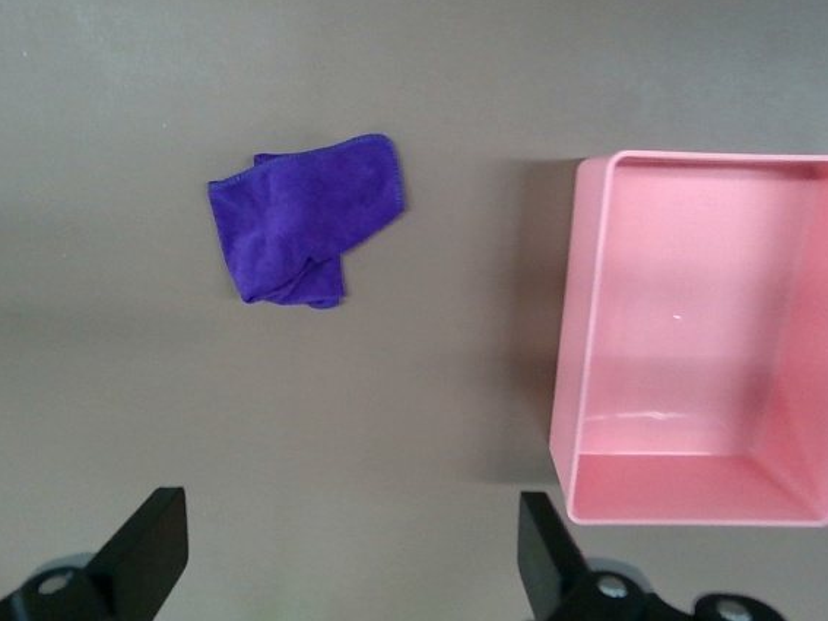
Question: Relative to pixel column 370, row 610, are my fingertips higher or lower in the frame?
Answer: higher

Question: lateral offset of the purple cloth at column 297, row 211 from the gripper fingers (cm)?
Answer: left: 7.3 cm

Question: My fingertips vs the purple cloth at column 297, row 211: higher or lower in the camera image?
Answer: lower

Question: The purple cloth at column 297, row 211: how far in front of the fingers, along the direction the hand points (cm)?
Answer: about 34.8 cm

